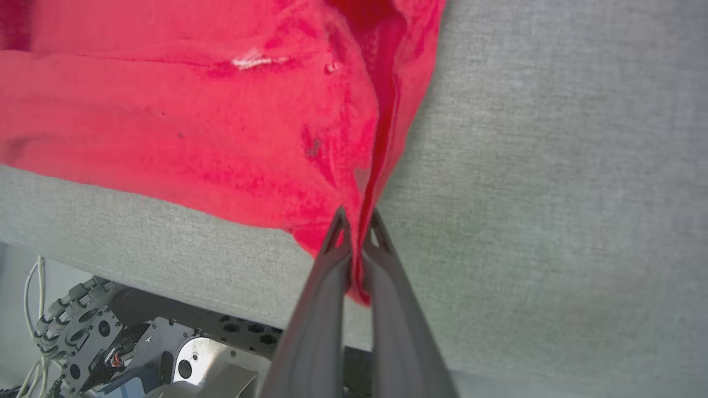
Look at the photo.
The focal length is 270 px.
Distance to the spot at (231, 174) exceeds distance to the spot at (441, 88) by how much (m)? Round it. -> 0.02 metres.
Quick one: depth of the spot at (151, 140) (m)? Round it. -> 0.15 metres.
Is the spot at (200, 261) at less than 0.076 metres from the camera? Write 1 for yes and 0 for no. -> 0
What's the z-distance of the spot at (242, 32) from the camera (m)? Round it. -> 0.12 metres.
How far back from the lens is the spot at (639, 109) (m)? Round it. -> 0.10 metres.
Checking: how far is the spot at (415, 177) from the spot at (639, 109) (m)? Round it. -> 0.09 metres.
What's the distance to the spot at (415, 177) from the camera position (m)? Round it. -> 0.12 metres.
